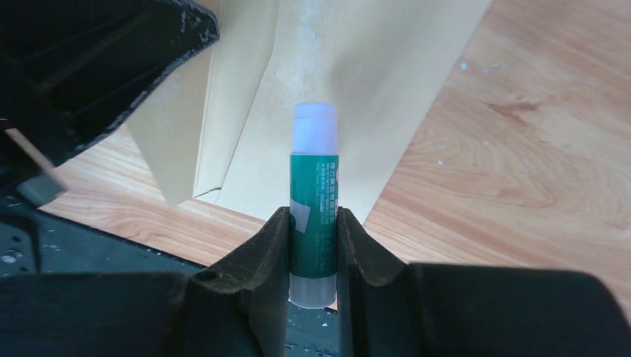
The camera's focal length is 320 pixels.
Measured from the camera, the surface at (513, 187) is 183 millimeters away.
Out of the surface at (298, 88) and the surface at (18, 160), the one further from the camera is the surface at (298, 88).
The actual distance between the surface at (370, 28) and the surface at (610, 335) is close to 139 millimeters.
